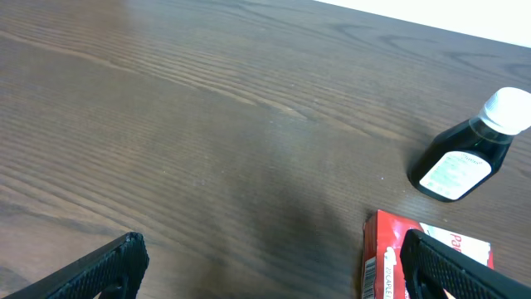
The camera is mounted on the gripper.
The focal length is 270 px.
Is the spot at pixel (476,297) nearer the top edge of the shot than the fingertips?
No.

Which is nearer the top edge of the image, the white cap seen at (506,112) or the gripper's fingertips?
The white cap seen at (506,112) is nearer the top of the image than the gripper's fingertips.

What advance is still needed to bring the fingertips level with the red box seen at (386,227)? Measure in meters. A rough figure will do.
About 0.09 m along the axis.

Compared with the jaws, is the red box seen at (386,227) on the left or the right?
Looks like right.

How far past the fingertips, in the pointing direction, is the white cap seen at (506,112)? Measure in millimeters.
Approx. 110 mm.

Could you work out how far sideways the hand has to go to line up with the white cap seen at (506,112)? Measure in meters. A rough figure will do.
0.17 m to the right, approximately.

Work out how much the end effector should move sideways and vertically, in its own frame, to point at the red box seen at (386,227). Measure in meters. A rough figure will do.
The gripper should go 0.09 m to the right and 0.07 m down.

